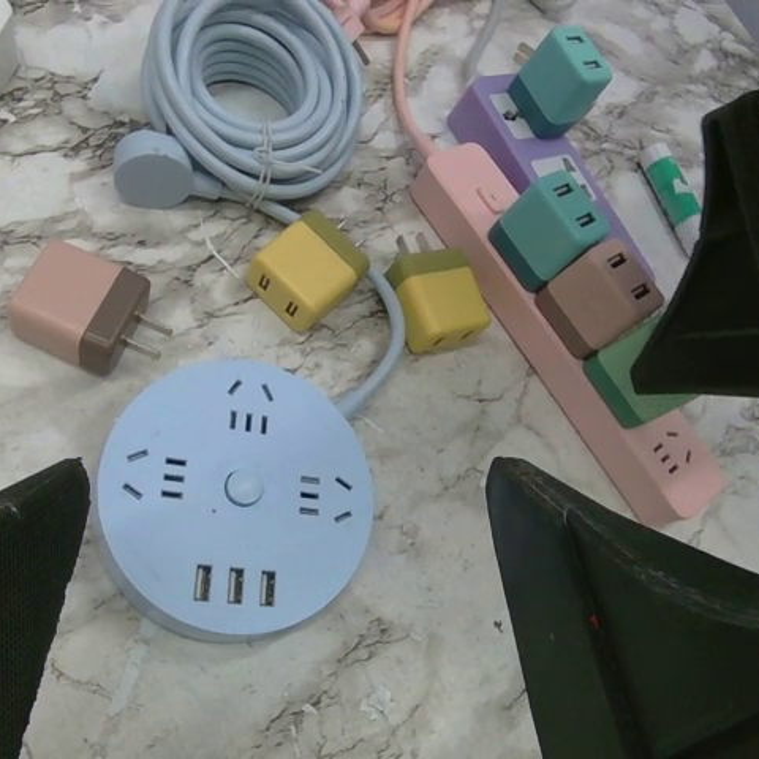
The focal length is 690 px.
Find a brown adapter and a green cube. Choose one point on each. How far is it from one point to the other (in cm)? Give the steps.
Brown adapter: at (79, 299), depth ≈ 27.2 cm
Green cube: at (638, 410), depth ≈ 32.7 cm
Gap in the image plane ≈ 25.2 cm
Depth gap = 32.7 - 27.2 = 5.5 cm
Distance = √(gap in the image plane² + depth gap²) = √(25.2² + 5.5²) = 25.8 cm
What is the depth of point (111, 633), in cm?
25.3
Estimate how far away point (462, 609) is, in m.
0.304
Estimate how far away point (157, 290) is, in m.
0.316
